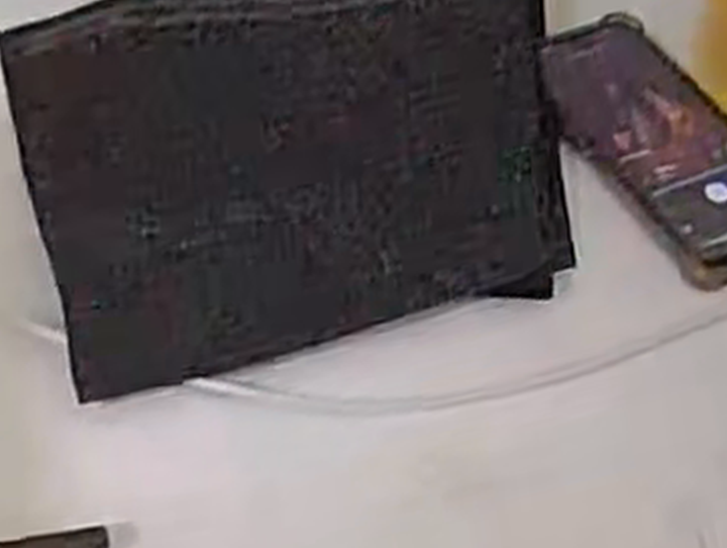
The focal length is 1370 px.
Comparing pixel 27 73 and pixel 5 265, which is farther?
pixel 27 73

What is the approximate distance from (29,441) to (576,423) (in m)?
0.21

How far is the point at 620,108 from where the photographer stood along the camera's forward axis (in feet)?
2.12

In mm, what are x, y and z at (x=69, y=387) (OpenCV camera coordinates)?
(-112, 43, 529)

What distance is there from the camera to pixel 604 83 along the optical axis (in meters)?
0.65

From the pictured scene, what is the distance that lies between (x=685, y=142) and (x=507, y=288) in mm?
128

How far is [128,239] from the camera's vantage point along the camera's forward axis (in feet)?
1.87

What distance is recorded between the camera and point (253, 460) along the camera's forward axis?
509 millimetres

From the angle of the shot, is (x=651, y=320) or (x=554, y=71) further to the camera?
(x=554, y=71)

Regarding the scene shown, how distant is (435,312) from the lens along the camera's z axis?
567 mm

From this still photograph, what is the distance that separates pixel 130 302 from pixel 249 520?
0.367 ft

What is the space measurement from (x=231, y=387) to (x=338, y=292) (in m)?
0.07

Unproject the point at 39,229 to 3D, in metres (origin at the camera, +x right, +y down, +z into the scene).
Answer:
(-0.135, -0.018, 0.576)

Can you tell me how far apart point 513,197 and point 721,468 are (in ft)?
0.49

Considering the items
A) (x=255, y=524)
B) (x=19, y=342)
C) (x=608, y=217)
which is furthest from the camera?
(x=608, y=217)

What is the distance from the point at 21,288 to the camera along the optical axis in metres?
0.56

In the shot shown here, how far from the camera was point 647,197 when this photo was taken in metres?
0.62

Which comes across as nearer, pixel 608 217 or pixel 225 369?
pixel 225 369

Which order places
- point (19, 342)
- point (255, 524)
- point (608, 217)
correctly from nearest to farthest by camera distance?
point (255, 524) < point (19, 342) < point (608, 217)

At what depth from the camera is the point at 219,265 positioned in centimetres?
57.0

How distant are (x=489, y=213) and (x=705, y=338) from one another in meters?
0.11

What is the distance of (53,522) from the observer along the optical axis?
1.623ft

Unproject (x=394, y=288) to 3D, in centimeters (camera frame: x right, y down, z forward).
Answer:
(1.3, 0.6, 57.2)
